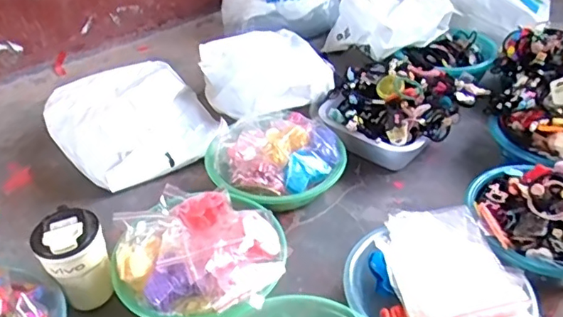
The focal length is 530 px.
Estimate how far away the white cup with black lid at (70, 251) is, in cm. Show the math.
Edge pixels: (44, 217), (107, 302)
Actual size ~ 14.5 cm
Size in pixels = sqrt((107 - 44)**2 + (302 - 217)**2) = 106 px
Depth = focal length * actual size / size in pixels = 530 * 14.5 / 106 = 72.5 cm
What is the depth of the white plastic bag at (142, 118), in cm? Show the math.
Edge pixels: (60, 150), (198, 98)
Actual size ~ 29.2 cm
Size in pixels = sqrt((198 - 60)**2 + (150 - 98)**2) = 147 px
Depth = focal length * actual size / size in pixels = 530 * 29.2 / 147 = 105.3 cm
